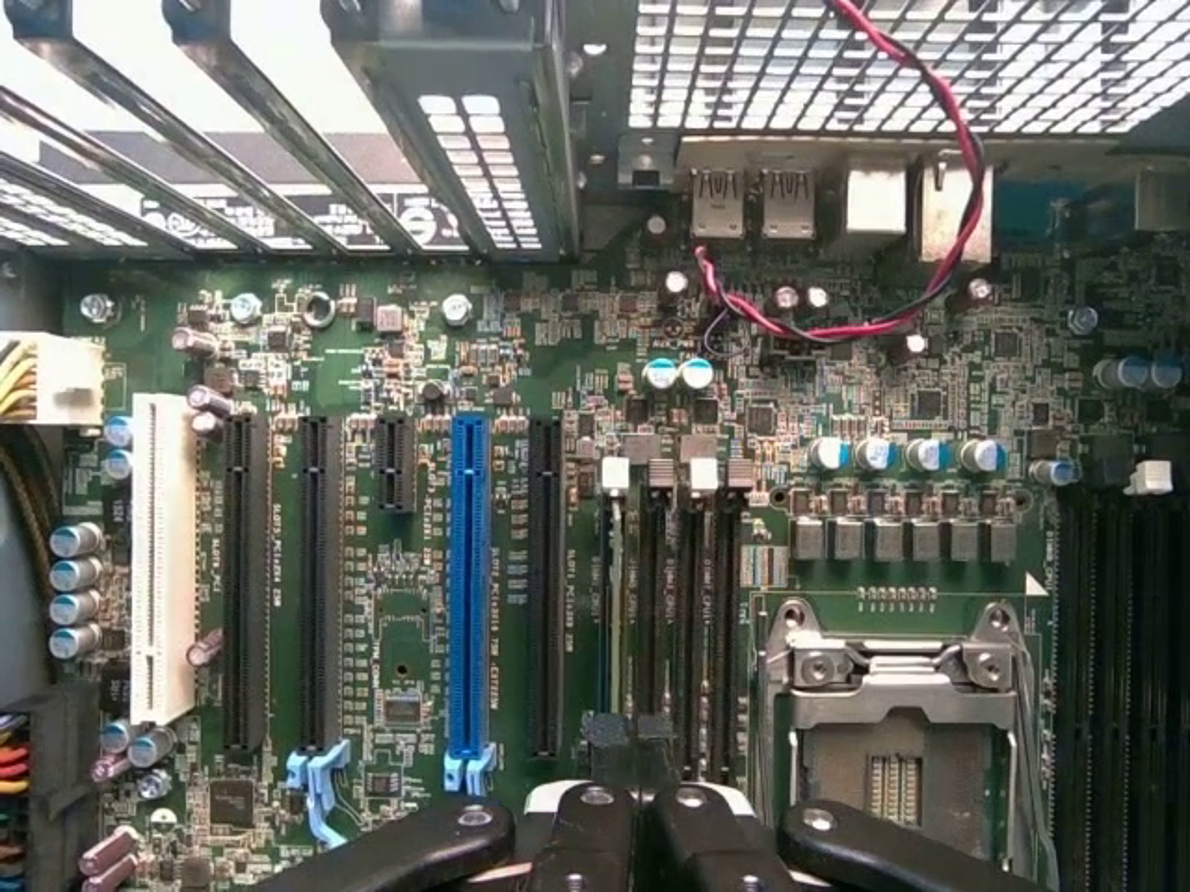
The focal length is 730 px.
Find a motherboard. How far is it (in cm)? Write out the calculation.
Location: (443, 519)
Endpoints: (101, 562), (1055, 553)
Size in the image = √((1055 - 101)² + (562 - 553)²) = 954 px
Physical size ≈ 26.7 cm
Depth = focal length · physical size / size in the image = 730 · 26.7 / 954 = 20.4 cm
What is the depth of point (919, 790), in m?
0.200
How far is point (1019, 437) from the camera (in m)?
0.202
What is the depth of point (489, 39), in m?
0.093
